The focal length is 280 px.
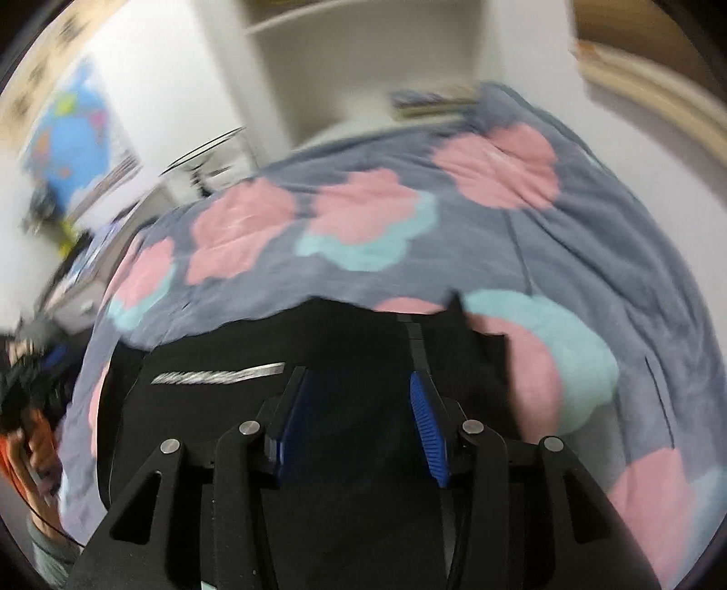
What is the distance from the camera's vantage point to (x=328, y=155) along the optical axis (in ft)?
1.933

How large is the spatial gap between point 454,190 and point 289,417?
1.447 feet

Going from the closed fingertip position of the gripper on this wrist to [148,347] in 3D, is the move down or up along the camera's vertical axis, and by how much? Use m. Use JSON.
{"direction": "down", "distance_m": 0.049}

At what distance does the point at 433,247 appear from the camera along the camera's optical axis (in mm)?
354

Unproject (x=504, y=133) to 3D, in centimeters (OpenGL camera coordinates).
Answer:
(24.9, 29.7, -38.2)

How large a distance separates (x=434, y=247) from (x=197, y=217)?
59.0 centimetres

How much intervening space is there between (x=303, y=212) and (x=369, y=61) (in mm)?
584

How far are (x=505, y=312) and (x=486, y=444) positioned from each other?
0.777ft

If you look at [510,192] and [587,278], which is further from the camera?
[510,192]

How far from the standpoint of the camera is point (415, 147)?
1.728ft

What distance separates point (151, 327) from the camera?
0.426m

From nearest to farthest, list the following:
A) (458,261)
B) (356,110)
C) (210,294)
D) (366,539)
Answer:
(366,539) < (458,261) < (210,294) < (356,110)

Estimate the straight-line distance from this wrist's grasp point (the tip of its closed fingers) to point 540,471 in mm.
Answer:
89

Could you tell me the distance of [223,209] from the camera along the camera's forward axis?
0.583 m

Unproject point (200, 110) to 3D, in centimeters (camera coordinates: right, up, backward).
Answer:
(-54.4, 63.3, -64.0)

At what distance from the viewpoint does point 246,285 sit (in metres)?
0.405

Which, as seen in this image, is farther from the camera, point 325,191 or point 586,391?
point 325,191

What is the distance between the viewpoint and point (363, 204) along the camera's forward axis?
45.9 cm

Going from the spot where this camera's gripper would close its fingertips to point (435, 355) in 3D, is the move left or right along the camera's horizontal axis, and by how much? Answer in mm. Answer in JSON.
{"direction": "right", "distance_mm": 58}

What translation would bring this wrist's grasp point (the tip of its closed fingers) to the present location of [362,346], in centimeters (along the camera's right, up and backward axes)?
(-0.2, 0.0, -9.6)

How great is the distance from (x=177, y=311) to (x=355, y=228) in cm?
35.6

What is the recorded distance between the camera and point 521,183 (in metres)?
0.343

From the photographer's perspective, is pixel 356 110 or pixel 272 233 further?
pixel 356 110

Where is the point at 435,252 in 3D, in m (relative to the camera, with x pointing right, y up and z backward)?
(0.092, 0.062, -0.346)

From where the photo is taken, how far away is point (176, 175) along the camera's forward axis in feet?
2.451

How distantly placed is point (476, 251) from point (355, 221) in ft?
0.658

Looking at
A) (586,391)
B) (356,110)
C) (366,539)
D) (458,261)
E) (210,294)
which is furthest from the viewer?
(356,110)
